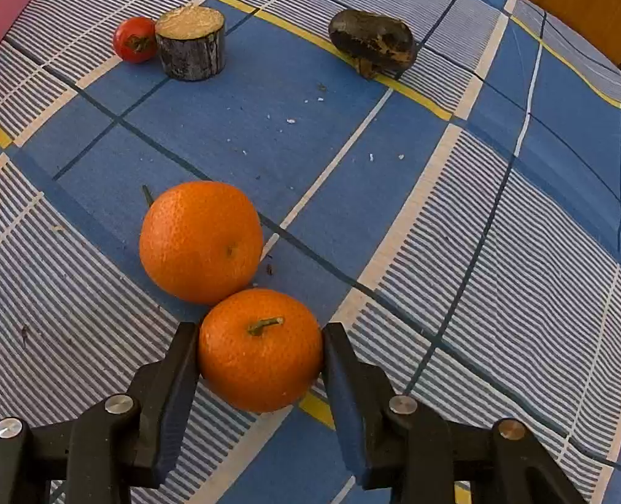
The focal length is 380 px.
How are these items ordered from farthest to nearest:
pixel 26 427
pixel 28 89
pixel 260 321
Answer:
pixel 28 89, pixel 260 321, pixel 26 427

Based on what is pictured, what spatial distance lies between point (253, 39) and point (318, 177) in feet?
0.315

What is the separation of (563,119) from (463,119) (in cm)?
9.3

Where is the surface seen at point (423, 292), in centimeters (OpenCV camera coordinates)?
(4.6, 1.7, 14.9)

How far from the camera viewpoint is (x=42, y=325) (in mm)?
118

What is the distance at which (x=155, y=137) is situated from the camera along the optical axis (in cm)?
15.5

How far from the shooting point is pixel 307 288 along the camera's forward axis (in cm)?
14.3

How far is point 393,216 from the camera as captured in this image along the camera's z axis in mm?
159

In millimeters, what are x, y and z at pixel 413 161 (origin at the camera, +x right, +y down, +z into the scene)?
(50, -42, 171)

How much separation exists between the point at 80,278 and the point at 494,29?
1.012ft

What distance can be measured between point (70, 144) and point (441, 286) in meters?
0.179

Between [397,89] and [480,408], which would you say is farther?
[397,89]

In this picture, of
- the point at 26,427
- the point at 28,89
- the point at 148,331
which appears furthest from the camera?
the point at 28,89

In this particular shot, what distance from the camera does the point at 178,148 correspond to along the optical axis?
15.5 cm

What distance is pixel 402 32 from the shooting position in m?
0.155

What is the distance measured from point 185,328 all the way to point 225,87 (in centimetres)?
12.1

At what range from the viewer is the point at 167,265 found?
0.111 m

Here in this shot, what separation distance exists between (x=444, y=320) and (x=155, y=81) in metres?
0.176

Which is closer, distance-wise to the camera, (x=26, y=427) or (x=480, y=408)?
(x=26, y=427)

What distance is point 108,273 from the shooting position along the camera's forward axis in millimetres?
130

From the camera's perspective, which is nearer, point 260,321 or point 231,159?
point 260,321

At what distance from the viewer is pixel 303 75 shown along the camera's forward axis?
0.181 m

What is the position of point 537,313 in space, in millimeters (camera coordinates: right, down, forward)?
(108, 30, 154)
